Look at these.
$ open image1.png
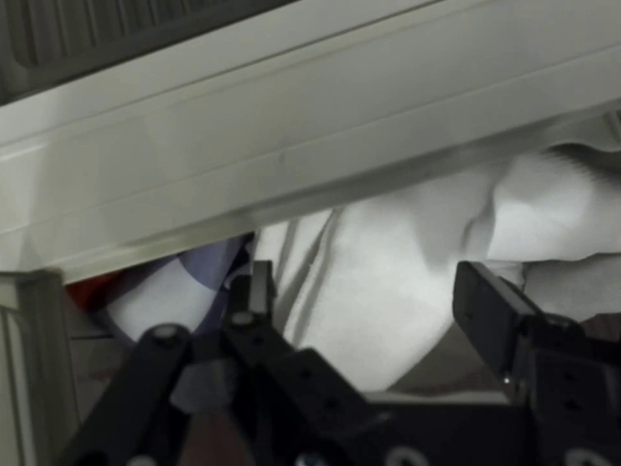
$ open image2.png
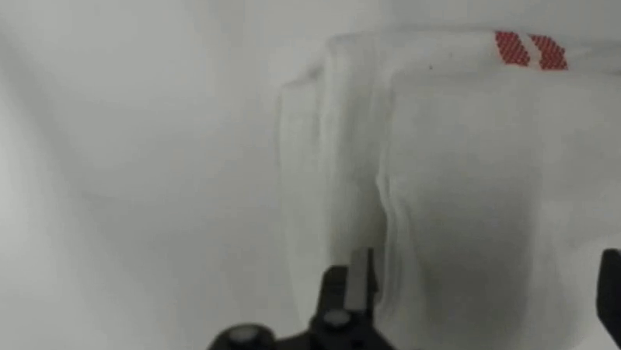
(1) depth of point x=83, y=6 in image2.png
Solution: I'd estimate 162 millimeters.
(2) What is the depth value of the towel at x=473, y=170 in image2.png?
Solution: Around 177 millimeters.
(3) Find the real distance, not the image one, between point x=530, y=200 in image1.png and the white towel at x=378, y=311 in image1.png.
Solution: It's about 70 millimeters.
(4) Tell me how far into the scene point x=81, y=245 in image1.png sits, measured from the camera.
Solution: It's roughly 142 millimeters from the lens.
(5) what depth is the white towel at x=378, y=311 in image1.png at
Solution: I'd estimate 191 millimeters.
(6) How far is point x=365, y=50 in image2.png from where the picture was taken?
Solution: Somewhere near 174 millimeters.
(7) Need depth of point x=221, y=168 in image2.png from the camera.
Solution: It's about 182 millimeters away.
